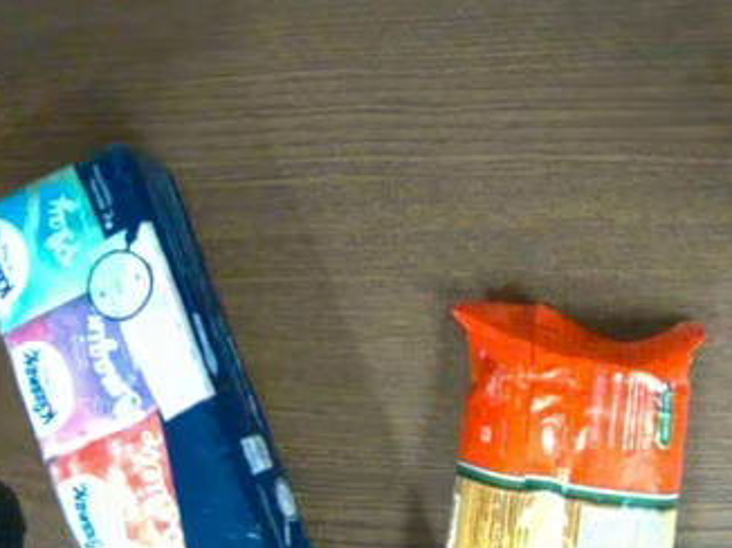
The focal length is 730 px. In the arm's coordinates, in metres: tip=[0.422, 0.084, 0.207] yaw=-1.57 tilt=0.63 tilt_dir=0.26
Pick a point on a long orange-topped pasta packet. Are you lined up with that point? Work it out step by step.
Long orange-topped pasta packet: pixel (575, 432)
Spot straight below the gripper: (503, 423)
Gap right in the picture ≈ 0.026 m
Gap up in the picture ≈ -0.003 m
Picture right, in the arm's axes = (cos(yaw), sin(yaw)) = (cos(-1.57), sin(-1.57)) = (0.001, -1.000)
Picture up, in the arm's axes = (-sin(yaw), cos(yaw)) = (1.000, 0.001)
Move = gap right × picture right + gap up × picture up = 0.026 × (0.001, -1.000) + (-0.003) × (1.000, 0.001) = (-0.003, -0.026) m
New position = tip + move = (0.422, 0.084) + (-0.003, -0.026) = (0.419, 0.058) m
Length of the move = √((-0.003)² + (-0.026)²) = 0.026 m
Lined up (within 0.02 m)? 0.026 ≥ 0.02, so no
